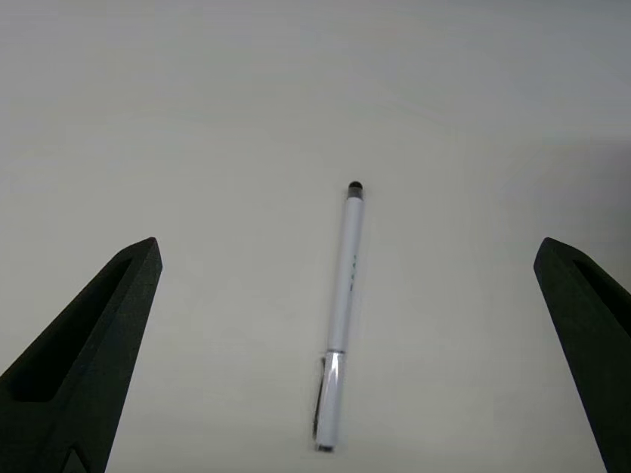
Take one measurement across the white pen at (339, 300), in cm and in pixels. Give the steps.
Physical span ≈ 15.5 cm
Opposite edges: (323, 450), (353, 182)
Span in the image = √((353 - 323)² + (450 - 182)²) = 270 px
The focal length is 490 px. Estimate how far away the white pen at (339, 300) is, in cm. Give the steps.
Depth = focal length · physical span / span in the image = 490 · 15.5 / 270 = 28.1 cm
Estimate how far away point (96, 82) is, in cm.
32.8
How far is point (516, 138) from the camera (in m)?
0.305
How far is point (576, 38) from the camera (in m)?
0.328
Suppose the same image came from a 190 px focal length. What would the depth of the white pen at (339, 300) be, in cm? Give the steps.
Depth = focal length · physical span / span in the image = 190 · 15.5 / 270 = 10.9 cm
